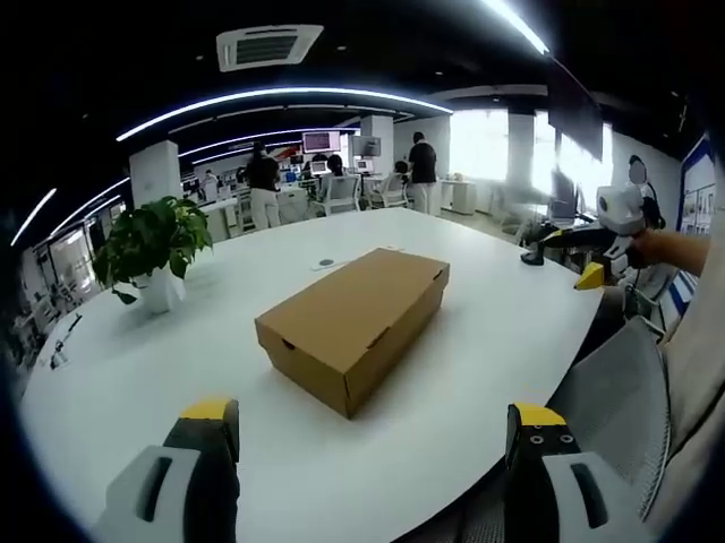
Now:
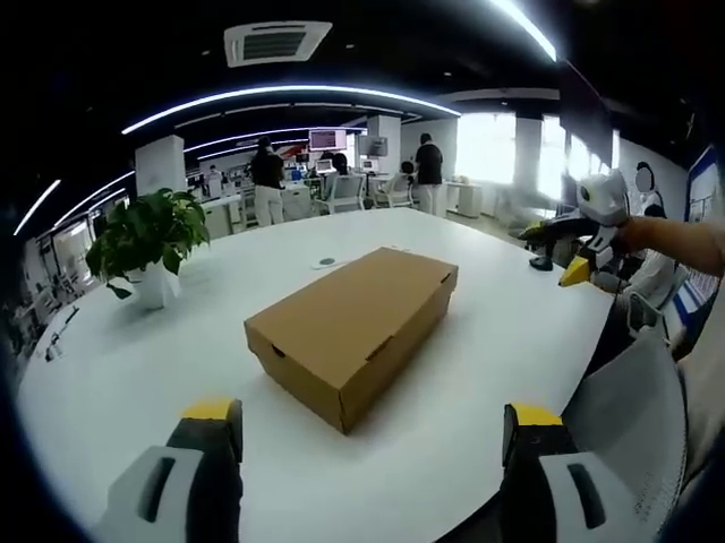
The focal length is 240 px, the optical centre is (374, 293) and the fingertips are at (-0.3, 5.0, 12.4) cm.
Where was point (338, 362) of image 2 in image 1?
[342, 350]
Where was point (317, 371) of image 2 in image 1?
[324, 359]
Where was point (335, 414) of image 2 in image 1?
[340, 400]
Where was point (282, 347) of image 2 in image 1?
[292, 340]
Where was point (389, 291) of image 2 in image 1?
[385, 288]
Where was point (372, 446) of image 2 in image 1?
[374, 429]
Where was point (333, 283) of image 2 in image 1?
[333, 283]
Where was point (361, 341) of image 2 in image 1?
[362, 331]
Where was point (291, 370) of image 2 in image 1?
[298, 362]
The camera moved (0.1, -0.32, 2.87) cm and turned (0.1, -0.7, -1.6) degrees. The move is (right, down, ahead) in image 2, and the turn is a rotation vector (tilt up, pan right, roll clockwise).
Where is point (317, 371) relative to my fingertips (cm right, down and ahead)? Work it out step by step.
In image 1: (324, 359)
Lens distortion: too large to triangulate
Estimated depth ≈ 19.3 cm
Right of the camera ≈ -4.8 cm
Down from the camera ≈ 6.6 cm
Offset = (right, down, depth) - fingertips = (-4.8, 6.6, 19.3) - (-0.3, 5.0, 12.4) = (-4.5, 1.6, 6.9) cm
Would the fingertips close on that exact spot? no
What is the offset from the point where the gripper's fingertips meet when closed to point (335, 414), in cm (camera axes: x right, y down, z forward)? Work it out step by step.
In image 1: (340, 400)
Lens distortion: too large to triangulate
Estimated depth ≈ 20.8 cm
Right of the camera ≈ -3.7 cm
Down from the camera ≈ 11.6 cm
Offset = (right, down, depth) - fingertips = (-3.7, 11.6, 20.8) - (-0.3, 5.0, 12.4) = (-3.4, 6.6, 8.4) cm
Would the fingertips close on that exact spot? no
